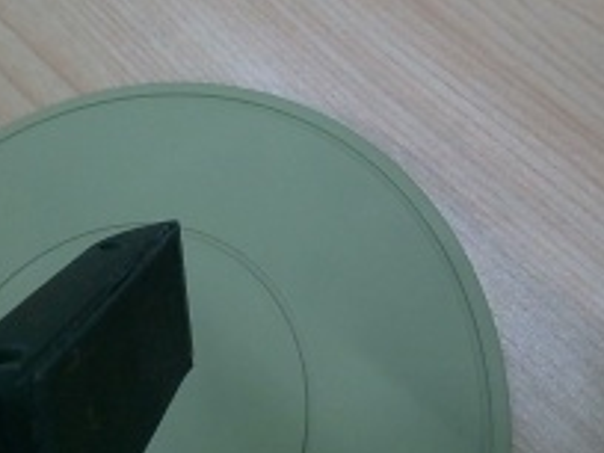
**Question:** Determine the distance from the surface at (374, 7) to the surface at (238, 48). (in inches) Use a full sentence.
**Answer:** A straight line from the surface at (374, 7) to the surface at (238, 48) would be 1.6 inches long.

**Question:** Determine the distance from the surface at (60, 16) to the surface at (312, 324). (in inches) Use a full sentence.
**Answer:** A straight line from the surface at (60, 16) to the surface at (312, 324) would be 5.0 inches long.

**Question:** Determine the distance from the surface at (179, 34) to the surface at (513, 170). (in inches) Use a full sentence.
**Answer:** A straight line from the surface at (179, 34) to the surface at (513, 170) would be 4.0 inches long.

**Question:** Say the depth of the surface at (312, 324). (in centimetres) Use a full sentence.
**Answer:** Along the camera's viewing axis, the surface at (312, 324) is 13.7 centimetres out.

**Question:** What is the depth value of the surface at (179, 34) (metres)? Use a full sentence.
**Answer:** The camera sees the surface at (179, 34) at a depth of 0.189 metres.

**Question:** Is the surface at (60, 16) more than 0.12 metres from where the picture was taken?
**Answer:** yes

